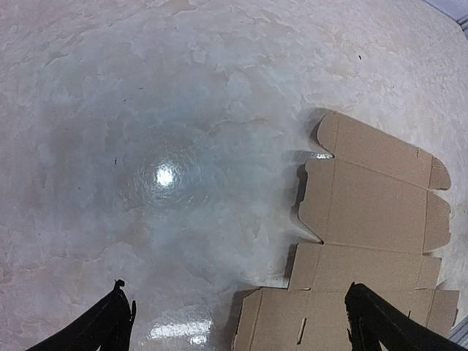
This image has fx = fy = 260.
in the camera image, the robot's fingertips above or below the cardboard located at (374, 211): below
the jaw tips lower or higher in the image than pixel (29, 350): higher
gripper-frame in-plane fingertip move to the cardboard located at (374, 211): right by 160mm / down by 66mm
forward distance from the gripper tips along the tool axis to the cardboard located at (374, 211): 157mm
